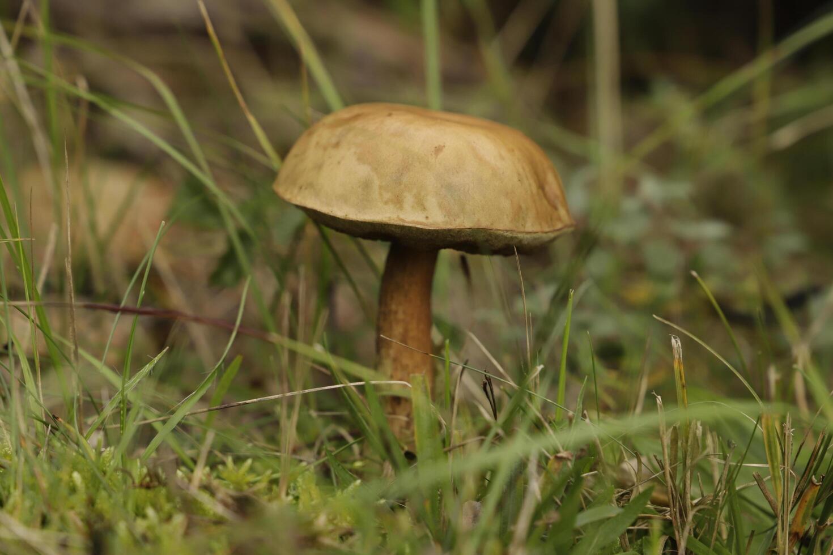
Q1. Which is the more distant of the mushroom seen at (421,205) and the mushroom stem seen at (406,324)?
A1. The mushroom stem.

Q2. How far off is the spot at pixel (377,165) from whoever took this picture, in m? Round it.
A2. 0.20 m.

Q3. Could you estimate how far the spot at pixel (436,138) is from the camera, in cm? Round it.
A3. 20 cm.

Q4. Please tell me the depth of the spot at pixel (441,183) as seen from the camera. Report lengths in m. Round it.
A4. 0.20 m.

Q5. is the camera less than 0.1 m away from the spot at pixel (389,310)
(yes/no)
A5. No.

